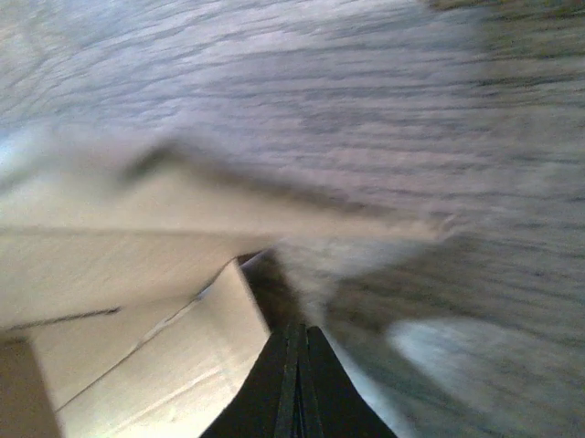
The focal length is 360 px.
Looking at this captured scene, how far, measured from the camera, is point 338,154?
107 mm

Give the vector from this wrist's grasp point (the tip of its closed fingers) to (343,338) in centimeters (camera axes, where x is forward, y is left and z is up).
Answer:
(0.8, -1.4, 0.0)

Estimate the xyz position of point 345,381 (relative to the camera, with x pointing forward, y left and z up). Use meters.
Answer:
(0.064, -0.010, -0.029)

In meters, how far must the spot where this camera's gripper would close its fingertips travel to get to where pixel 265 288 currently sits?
0.030

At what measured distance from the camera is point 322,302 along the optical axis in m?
0.108

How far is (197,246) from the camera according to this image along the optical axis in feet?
0.322

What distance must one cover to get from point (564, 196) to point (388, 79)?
5.2 centimetres

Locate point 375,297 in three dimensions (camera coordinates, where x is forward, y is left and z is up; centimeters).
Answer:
(9.8, -2.3, -2.2)

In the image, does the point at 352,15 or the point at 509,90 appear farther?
the point at 352,15

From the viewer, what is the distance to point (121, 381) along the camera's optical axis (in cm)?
14.3

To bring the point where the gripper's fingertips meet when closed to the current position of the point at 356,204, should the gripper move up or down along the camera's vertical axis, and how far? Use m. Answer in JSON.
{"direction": "up", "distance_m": 0.038}

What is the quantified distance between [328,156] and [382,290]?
0.140 feet

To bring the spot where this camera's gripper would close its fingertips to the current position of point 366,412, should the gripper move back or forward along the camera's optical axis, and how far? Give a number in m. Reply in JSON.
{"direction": "back", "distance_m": 0.040}

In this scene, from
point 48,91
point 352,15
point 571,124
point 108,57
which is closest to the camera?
point 571,124

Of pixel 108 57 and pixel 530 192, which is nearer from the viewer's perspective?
pixel 530 192

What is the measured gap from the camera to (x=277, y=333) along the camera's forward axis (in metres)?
0.087

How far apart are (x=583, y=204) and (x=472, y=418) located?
5.4cm

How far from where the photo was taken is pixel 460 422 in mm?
84

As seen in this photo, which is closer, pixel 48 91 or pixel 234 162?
pixel 234 162

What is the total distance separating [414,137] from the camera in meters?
0.093

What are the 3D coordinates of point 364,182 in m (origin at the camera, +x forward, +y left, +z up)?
(0.101, -0.021, 0.011)

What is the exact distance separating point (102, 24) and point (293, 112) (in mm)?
157

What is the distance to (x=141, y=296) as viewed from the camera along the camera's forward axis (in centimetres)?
10.5

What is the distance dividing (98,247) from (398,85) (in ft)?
0.281

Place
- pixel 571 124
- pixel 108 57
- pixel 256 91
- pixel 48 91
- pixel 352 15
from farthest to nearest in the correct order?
pixel 48 91 → pixel 108 57 → pixel 256 91 → pixel 352 15 → pixel 571 124

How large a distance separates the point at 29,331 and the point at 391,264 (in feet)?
0.322

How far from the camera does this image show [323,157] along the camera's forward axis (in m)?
0.110
